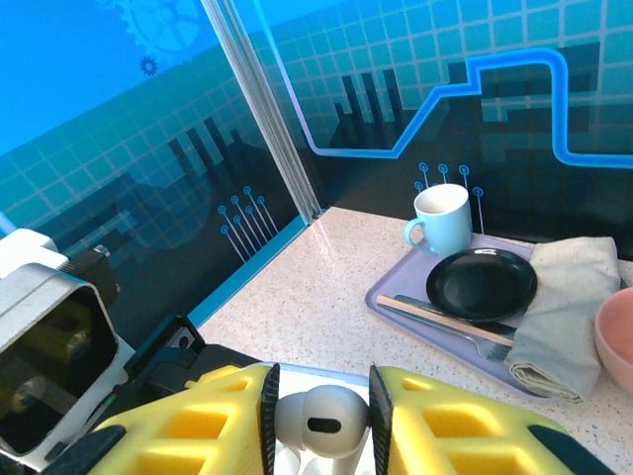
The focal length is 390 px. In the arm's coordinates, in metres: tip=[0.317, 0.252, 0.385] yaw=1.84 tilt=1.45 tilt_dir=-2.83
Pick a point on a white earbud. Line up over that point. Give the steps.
White earbud: at (323, 420)
Going straight down, the gripper lands at: (323, 385)
Gap right in the picture ≈ 0.000 m
Gap up in the picture ≈ -0.009 m
Picture right, in the arm's axes = (cos(yaw), sin(yaw)) = (cos(1.84), sin(1.84)) = (-0.266, 0.964)
Picture up, in the arm's axes = (-sin(yaw), cos(yaw)) = (-0.964, -0.266)
Move = gap right · picture right + gap up · picture up = 0.000 · (-0.266, 0.964) + (-0.009) · (-0.964, -0.266) = (0.009, 0.002) m
New position = tip + move = (0.317, 0.252) + (0.009, 0.002) = (0.326, 0.254) m
Distance to move = √(0.009² + 0.002²) = 0.009 m
Already lined up (within 0.02 m)? 0.009 < 0.02, so yes
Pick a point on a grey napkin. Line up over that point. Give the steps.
Grey napkin: at (552, 360)
Going straight down, the gripper lands at: (323, 385)
Gap right in the picture ≈ 0.146 m
Gap up in the picture ≈ 0.212 m
Picture right, in the arm's axes = (cos(yaw), sin(yaw)) = (cos(1.84), sin(1.84)) = (-0.266, 0.964)
Picture up, in the arm's axes = (-sin(yaw), cos(yaw)) = (-0.964, -0.266)
Move = gap right · picture right + gap up · picture up = 0.146 · (-0.266, 0.964) + 0.212 · (-0.964, -0.266) = (-0.243, 0.084) m
New position = tip + move = (0.317, 0.252) + (-0.243, 0.084) = (0.074, 0.336) m
Distance to move = √((-0.243)² + 0.084²) = 0.257 m
Already lined up (within 0.02 m)? 0.257 ≥ 0.02, so no
